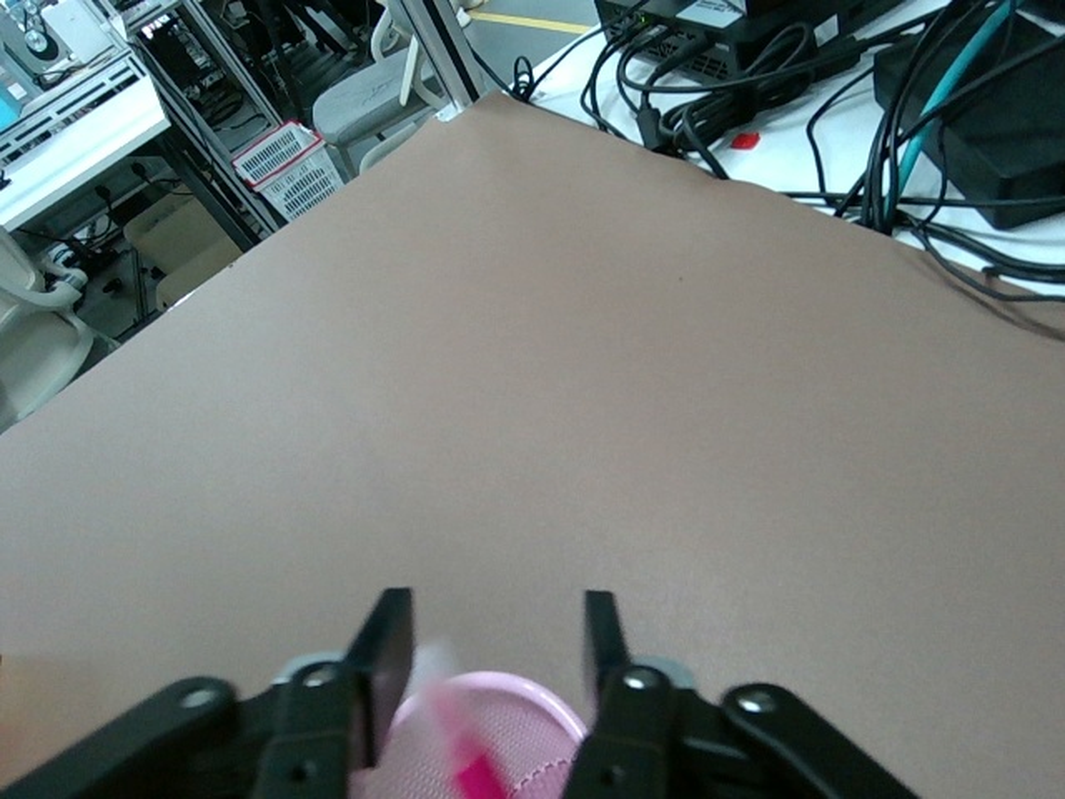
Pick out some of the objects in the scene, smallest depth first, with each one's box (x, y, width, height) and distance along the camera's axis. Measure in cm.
pink marker: [424, 681, 85, 118]; 19.7 cm
pink mesh cup: [351, 672, 235, 127]; 20.8 cm

